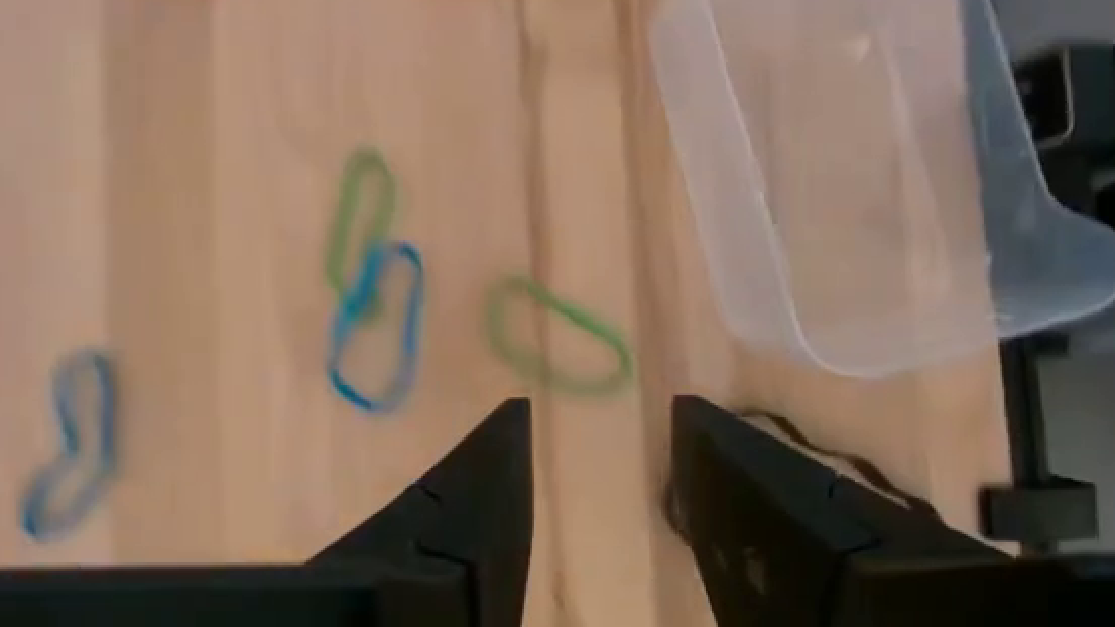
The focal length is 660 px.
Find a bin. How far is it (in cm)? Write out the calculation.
Location: (855, 136)
Opposite edges: (685, 184), (1012, 89)
Apparent size = √((1012 - 685)² + (184 - 89)²) = 341 px
True size ≈ 17.0 cm
Distance = focal length × true size / apparent size = 660 × 17.0 / 341 = 32.9 cm
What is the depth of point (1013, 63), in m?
0.32
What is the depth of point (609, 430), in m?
0.29
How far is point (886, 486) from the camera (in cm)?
30.7
